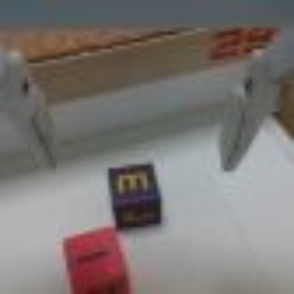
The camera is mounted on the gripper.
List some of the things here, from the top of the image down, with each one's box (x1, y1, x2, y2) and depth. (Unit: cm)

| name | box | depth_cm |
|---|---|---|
| dark purple letter block | [108, 164, 161, 231] | 25.3 |
| red block | [63, 228, 130, 294] | 21.4 |

